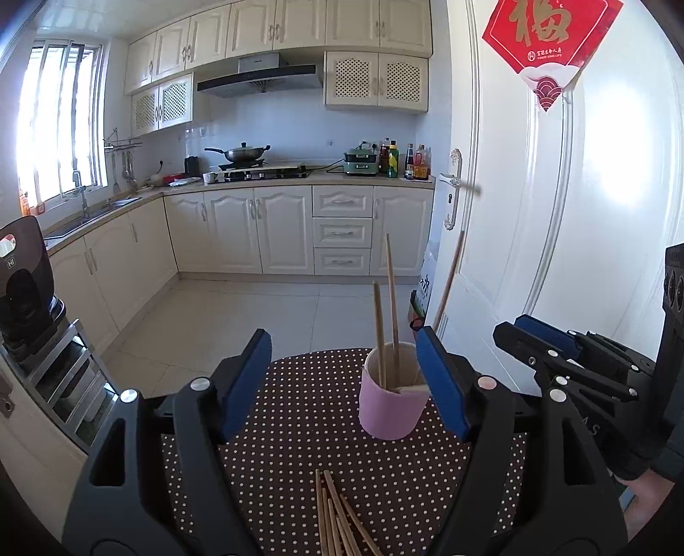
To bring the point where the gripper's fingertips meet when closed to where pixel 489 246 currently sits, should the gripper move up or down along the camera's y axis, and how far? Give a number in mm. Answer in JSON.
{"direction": "up", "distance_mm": 79}

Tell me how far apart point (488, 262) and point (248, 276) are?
1.715 m

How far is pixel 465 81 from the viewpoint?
0.537 meters

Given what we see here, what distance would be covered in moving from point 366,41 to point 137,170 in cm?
218.3

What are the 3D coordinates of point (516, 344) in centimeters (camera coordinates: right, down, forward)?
(10.7, 4.9, 13.3)

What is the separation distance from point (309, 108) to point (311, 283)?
135.5 centimetres

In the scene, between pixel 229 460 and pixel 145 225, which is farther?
pixel 145 225

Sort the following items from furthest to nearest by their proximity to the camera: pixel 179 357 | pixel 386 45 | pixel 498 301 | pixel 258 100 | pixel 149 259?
1. pixel 258 100
2. pixel 149 259
3. pixel 386 45
4. pixel 179 357
5. pixel 498 301

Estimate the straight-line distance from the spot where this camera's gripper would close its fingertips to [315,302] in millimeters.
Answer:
1579

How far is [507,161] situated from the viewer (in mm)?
469

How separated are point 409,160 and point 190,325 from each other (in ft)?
5.879

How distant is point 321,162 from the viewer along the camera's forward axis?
201.1cm

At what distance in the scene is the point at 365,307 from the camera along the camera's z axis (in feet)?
5.405

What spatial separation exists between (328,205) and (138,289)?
4.679ft

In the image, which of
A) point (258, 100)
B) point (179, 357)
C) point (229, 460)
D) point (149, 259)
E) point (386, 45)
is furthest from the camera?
point (258, 100)

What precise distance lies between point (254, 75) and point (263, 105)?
0.427 metres

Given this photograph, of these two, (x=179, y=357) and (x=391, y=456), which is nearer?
(x=391, y=456)

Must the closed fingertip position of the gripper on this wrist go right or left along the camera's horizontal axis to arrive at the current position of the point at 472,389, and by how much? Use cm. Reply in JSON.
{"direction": "right", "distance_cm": 4.1}

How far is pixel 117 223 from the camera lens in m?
1.155

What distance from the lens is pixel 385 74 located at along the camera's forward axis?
1.492m

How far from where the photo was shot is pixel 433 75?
1.378m

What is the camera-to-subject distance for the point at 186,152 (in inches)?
75.71

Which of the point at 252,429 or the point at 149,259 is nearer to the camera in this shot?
the point at 252,429

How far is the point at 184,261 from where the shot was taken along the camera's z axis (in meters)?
1.869

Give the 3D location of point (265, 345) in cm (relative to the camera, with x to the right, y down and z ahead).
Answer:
(-3.4, 3.6, 11.0)

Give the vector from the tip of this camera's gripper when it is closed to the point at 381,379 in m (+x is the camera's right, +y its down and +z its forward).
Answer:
(0.040, 0.084, 0.125)

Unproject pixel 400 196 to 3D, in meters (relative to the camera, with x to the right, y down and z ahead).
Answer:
(0.364, -0.433, 1.641)
